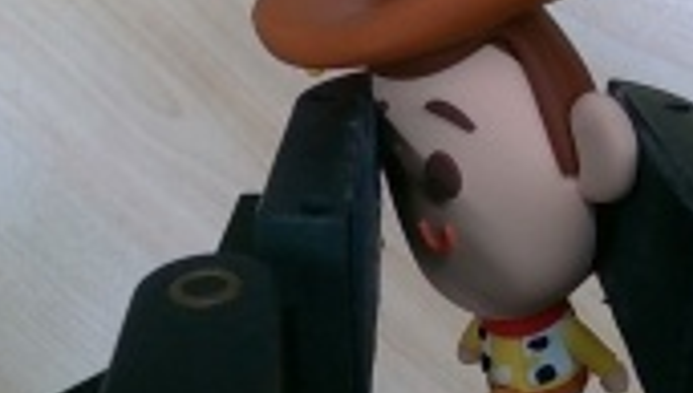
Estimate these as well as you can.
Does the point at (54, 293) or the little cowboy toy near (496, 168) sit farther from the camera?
The point at (54, 293)
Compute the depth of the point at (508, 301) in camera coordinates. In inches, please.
3.9in
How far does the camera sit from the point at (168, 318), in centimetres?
7.0cm
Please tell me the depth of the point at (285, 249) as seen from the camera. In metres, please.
0.078m
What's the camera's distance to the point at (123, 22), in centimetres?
30.7cm
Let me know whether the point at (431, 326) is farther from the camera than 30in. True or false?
False
